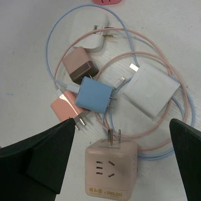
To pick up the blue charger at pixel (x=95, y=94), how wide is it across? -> 42 mm
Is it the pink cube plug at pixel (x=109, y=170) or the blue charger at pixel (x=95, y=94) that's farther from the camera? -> The blue charger
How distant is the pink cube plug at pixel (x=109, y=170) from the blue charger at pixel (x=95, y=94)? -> 99 mm
